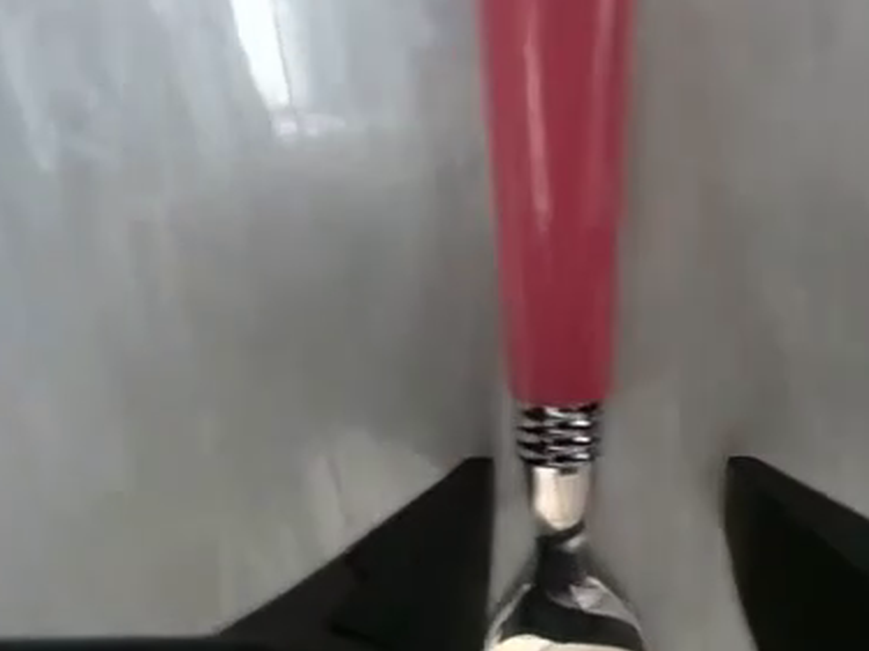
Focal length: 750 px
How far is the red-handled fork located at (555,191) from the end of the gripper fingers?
Roughly 5 centimeters.
